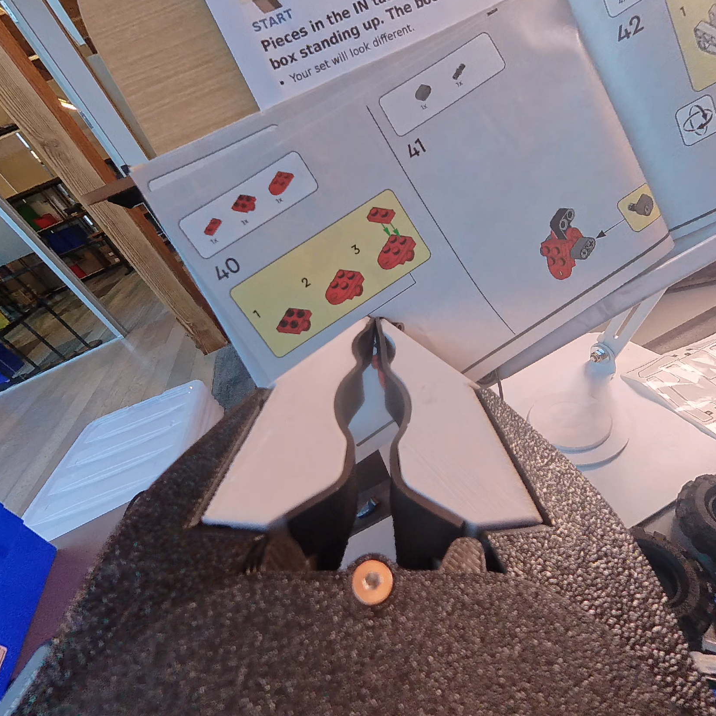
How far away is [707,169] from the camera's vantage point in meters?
0.145

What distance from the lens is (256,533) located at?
6.4 cm

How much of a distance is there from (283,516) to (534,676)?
44mm

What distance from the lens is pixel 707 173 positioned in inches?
5.73

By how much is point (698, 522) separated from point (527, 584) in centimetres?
22.5

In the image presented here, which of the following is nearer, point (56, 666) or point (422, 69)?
point (56, 666)

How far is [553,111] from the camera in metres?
0.140

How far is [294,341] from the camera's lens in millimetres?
143

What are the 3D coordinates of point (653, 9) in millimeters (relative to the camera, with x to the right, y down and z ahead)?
(122, -143, 137)

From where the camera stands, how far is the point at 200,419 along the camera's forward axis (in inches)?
42.51

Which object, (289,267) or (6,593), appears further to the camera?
(6,593)

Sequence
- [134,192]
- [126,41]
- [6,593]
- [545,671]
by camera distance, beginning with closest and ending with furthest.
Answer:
[545,671]
[126,41]
[6,593]
[134,192]

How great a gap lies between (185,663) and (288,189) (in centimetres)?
13.9

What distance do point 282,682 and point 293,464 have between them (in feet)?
0.123

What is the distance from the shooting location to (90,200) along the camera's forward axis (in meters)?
1.227

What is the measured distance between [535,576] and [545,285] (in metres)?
0.125

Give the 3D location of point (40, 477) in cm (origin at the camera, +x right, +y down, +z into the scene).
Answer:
(-169.6, 63.8, 200.6)

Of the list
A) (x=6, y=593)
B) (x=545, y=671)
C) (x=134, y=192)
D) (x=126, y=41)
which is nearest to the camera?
(x=545, y=671)

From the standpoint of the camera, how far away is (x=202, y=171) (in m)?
0.136

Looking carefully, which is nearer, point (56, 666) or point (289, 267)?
point (56, 666)

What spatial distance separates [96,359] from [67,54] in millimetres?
2264

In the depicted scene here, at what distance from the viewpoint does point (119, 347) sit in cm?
334.1

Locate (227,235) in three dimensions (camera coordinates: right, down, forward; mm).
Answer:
(-50, -47, 139)
